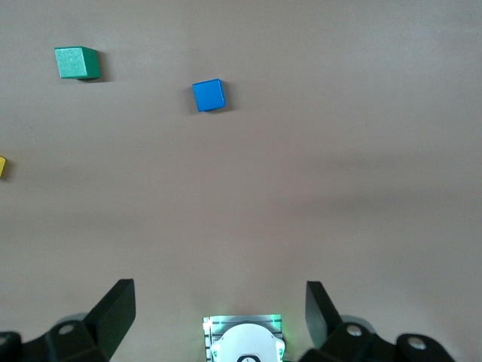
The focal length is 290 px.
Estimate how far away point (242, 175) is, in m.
0.615
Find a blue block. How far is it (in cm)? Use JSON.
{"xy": [208, 92], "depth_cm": 52.1}
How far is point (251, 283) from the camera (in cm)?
69.5
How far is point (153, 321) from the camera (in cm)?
72.5
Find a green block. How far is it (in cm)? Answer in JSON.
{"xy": [77, 63], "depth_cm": 49.7}
